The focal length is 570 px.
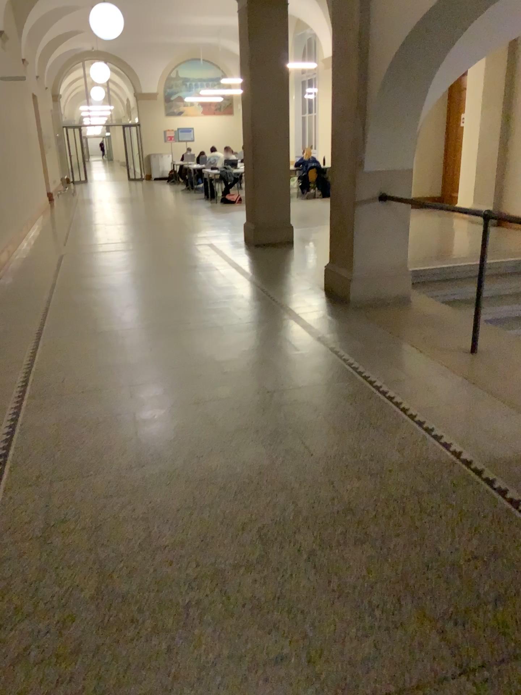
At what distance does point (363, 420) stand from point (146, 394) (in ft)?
4.28

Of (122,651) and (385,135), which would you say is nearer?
(122,651)

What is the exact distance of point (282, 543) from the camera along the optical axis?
2148mm

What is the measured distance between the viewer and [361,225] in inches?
195

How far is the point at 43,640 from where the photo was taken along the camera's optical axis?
176 centimetres

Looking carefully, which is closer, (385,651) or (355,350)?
(385,651)

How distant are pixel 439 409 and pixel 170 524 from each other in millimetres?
1611

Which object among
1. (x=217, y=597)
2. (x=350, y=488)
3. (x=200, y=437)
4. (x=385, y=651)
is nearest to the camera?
(x=385, y=651)

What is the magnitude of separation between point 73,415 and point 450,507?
2.04m

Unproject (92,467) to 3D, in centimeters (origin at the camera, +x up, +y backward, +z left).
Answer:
(-60, -271, 79)

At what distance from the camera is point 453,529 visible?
7.19 ft

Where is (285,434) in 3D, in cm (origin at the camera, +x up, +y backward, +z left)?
(-48, -295, -13)

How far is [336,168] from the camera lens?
16.1 feet

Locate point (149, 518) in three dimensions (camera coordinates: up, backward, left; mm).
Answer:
(-723, -2326, 446)

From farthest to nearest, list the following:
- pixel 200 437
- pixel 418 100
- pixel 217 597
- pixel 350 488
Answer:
pixel 418 100 > pixel 200 437 > pixel 350 488 > pixel 217 597

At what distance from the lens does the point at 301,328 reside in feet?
14.8

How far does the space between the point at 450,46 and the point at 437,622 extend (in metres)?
3.93

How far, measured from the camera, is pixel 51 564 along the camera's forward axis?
6.84 ft

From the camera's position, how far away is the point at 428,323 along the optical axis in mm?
4535

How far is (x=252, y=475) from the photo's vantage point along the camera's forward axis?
2604 mm

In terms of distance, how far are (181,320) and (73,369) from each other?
114 cm

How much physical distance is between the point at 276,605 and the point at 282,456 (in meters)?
0.94

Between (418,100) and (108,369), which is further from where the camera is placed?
(418,100)
